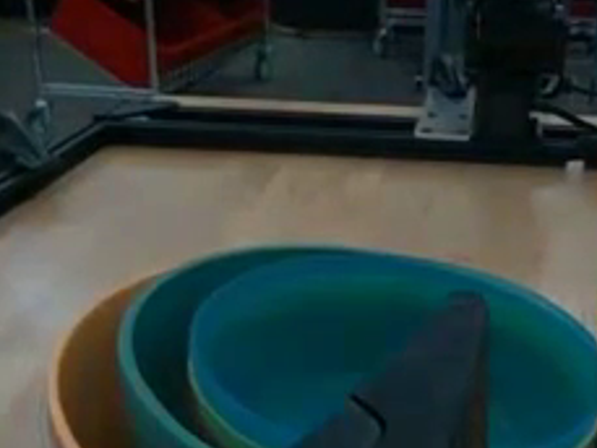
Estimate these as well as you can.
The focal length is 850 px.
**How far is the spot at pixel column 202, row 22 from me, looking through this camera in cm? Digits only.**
335

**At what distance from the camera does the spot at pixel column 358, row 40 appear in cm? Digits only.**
448

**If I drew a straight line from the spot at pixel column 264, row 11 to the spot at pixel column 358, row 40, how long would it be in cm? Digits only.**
85

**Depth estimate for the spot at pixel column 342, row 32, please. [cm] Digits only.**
454

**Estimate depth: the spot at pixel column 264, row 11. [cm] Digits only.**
377

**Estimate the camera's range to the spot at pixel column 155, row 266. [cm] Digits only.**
57

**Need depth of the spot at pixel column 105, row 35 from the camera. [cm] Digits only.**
304

